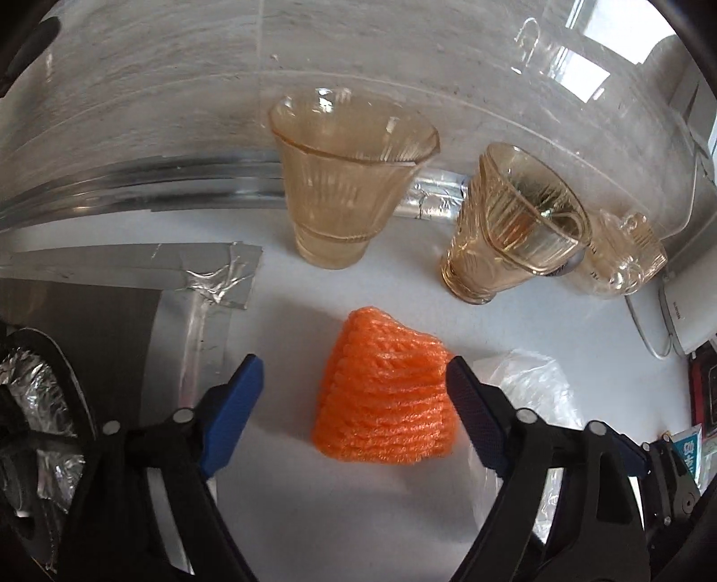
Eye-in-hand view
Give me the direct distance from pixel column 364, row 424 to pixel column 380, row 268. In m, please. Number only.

0.103

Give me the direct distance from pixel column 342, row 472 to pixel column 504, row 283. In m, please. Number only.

0.136

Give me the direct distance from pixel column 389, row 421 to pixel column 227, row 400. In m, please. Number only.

0.061

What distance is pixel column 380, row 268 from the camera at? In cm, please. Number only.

17.5

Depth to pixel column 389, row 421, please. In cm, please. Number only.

9.9

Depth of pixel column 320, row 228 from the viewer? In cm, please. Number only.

13.2

